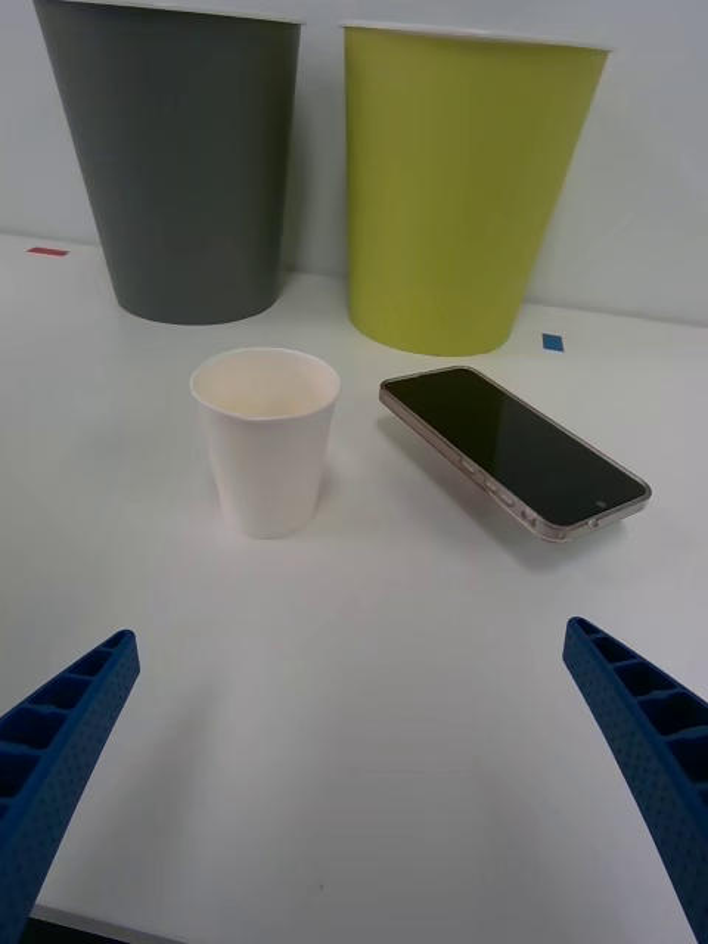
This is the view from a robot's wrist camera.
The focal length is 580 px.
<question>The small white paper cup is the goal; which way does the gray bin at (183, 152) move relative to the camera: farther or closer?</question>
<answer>closer</answer>
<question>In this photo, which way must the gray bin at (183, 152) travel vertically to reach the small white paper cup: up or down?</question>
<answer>down</answer>
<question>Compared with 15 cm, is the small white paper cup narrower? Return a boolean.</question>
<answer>true</answer>
